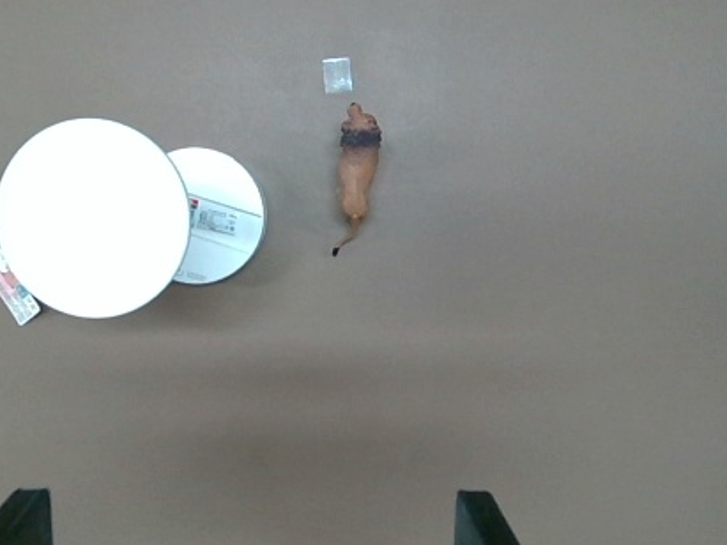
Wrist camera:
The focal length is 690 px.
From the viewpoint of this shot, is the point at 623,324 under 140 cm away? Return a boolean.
true
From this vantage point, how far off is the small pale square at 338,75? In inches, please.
23.7
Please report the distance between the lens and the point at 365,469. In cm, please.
64.2
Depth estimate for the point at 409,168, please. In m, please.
0.616
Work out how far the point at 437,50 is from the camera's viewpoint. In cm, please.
60.5
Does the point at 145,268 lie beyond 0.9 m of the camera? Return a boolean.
false
